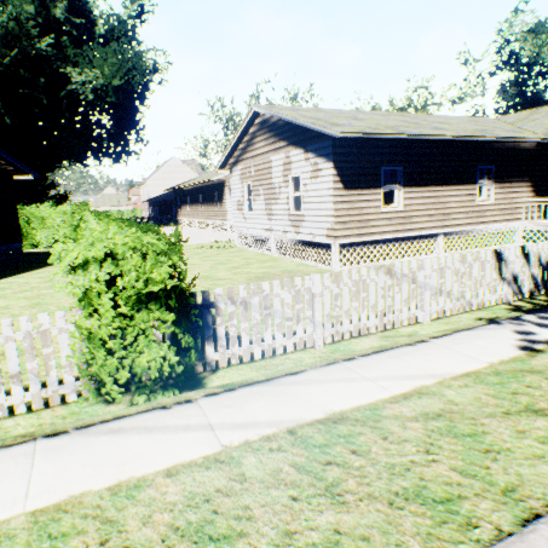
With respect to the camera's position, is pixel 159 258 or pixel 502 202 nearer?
pixel 159 258

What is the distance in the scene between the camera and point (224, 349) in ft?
19.6

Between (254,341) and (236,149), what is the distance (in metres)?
16.3

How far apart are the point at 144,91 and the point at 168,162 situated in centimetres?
3367

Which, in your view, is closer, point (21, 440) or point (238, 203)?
point (21, 440)

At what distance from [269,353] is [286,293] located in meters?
1.02

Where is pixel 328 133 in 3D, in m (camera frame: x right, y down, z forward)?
(1.70, -4.44, 12.10)

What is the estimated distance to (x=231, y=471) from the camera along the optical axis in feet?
12.0

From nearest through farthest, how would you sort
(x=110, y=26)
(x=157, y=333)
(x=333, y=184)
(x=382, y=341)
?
(x=157, y=333), (x=382, y=341), (x=333, y=184), (x=110, y=26)

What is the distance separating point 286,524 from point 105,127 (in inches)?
1722

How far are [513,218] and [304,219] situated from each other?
977 cm

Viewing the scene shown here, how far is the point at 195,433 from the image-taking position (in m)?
4.26

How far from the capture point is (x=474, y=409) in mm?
4528

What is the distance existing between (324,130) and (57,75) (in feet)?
115

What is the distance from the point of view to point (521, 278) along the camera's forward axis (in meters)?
8.94

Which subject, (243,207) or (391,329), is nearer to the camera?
(391,329)

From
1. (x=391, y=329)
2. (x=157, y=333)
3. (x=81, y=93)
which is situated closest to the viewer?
(x=157, y=333)

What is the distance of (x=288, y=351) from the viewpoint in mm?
6492

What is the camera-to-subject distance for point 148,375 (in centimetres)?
552

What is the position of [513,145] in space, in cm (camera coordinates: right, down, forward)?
(1029, -555, 1680)

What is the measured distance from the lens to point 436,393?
4900mm

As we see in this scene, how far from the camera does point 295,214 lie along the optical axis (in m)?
15.7

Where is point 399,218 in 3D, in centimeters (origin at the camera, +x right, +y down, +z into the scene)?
(471, -212, 1463)
